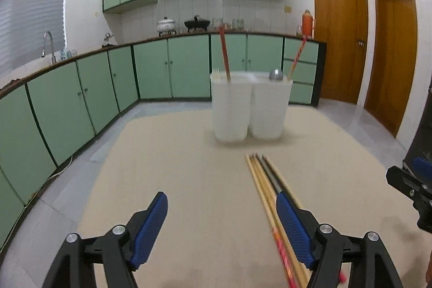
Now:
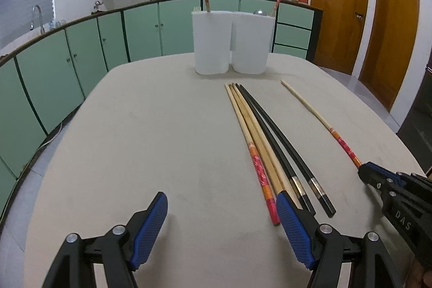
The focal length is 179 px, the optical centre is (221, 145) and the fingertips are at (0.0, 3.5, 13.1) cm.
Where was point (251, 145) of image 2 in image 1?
[274, 231]
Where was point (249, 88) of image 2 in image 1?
[269, 159]
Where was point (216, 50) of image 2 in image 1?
[235, 118]
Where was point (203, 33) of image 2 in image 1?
[224, 102]
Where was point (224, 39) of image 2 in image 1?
[244, 107]
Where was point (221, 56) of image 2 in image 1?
[240, 124]
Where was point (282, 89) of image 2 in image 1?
[299, 157]
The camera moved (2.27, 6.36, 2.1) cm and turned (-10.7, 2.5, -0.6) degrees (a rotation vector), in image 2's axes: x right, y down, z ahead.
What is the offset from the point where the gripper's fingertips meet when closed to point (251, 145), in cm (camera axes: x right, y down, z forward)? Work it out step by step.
Same point in image 1: (274, 231)
Lens distortion: too large to triangulate
Estimated depth: about 18.4 cm
Right of the camera = (x - centre x) * depth / focal length = (251 - 221) * 18.4 / 179 = 3.1 cm
Down from the camera = (y - centre y) * depth / focal length = (145 - 145) * 18.4 / 179 = 0.0 cm
Offset = (right, down, depth) - fingertips = (3.1, 0.0, 18.4) - (0.0, 3.5, 13.1) = (3.1, -3.5, 5.3) cm
Between the fingers? no
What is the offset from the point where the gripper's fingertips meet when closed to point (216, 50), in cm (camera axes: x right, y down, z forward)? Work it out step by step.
Same point in image 1: (235, 118)
Lens distortion: too large to triangulate
Estimated depth: about 29.0 cm
Right of the camera: about -1.0 cm
Down from the camera: about -17.2 cm
Offset = (right, down, depth) - fingertips = (-1.0, -17.2, 29.0) - (0.0, 3.5, 13.1) = (-1.0, -20.7, 15.9) cm
Between the fingers? no
